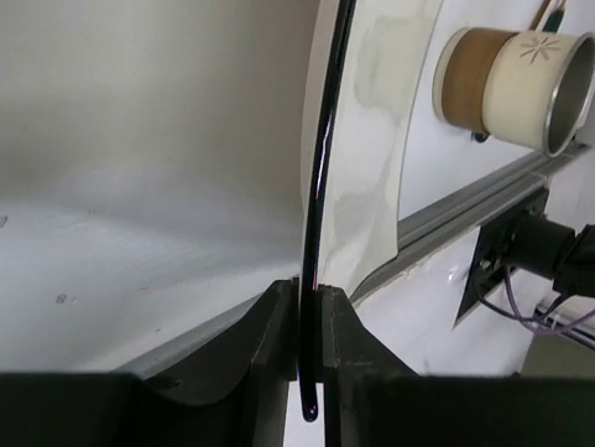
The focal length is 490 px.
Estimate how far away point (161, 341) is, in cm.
23.0
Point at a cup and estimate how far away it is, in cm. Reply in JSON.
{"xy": [511, 86], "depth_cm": 29.5}
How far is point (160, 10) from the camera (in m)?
0.171
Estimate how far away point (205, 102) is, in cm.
20.0
